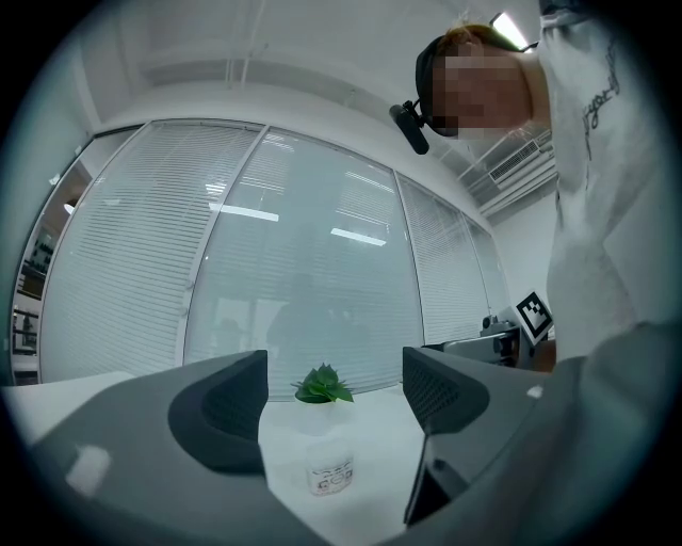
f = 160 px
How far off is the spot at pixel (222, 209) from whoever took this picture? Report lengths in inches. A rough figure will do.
About 23in.
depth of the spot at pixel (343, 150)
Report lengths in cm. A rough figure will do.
About 105cm.
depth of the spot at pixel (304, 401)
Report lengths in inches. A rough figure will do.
About 12in.
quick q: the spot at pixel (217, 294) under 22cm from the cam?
No.
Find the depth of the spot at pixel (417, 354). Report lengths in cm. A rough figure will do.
About 8cm.
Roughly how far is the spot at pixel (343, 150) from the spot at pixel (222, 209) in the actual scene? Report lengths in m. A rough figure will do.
About 0.97m.
